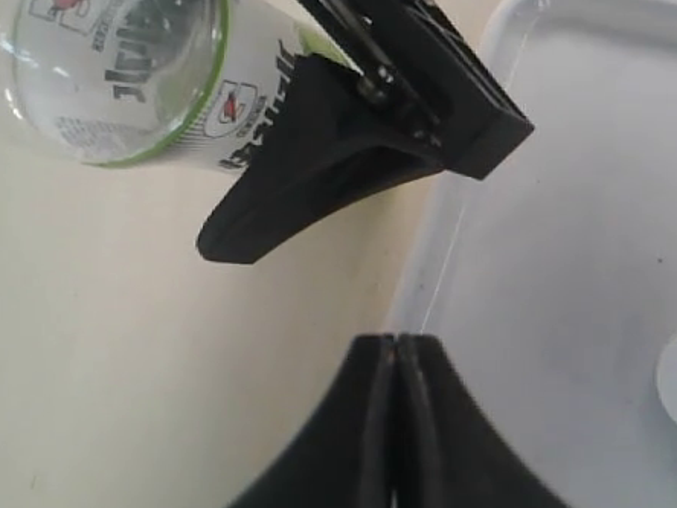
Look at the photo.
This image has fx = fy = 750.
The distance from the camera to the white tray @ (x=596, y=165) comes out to 282 mm.
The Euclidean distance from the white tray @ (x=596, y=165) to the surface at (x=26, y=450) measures 297 mm.
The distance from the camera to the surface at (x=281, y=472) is 81 mm.
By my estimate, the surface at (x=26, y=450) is 385 mm from the camera.
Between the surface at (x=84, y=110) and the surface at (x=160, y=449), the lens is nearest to the surface at (x=84, y=110).
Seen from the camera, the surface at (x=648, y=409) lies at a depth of 272 mm.
